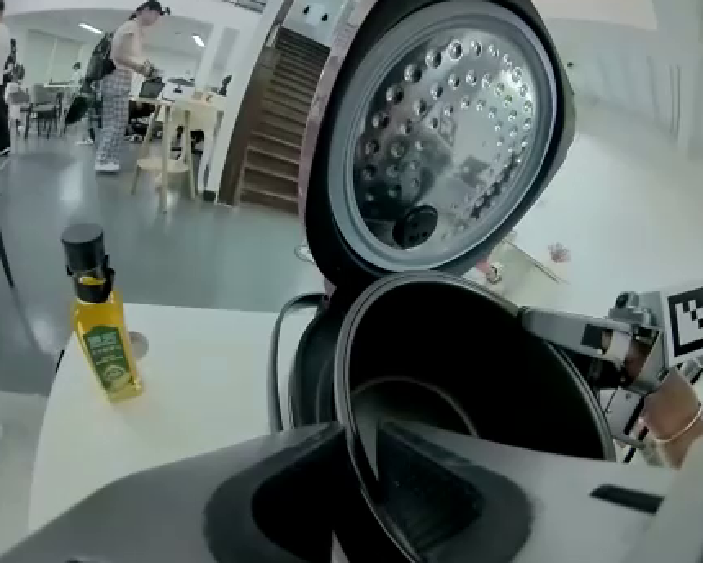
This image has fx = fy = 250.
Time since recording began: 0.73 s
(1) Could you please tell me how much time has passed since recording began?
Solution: 0.73 seconds have passed since recording began.
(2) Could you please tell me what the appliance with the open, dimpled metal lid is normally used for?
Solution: Cooking rice
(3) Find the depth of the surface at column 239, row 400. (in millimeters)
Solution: 287
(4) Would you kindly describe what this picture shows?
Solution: Grippers are at a dark pot beside an open-lidded cooker on a white table, with a bottle of yellow liquid to the left and a person standing near a wooden stool and a staircase in the background.
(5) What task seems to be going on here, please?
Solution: A gripper seems to be handling the dark inner pot of a rice cooker, either putting it in or taking it out.
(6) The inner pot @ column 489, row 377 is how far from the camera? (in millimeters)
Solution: 186
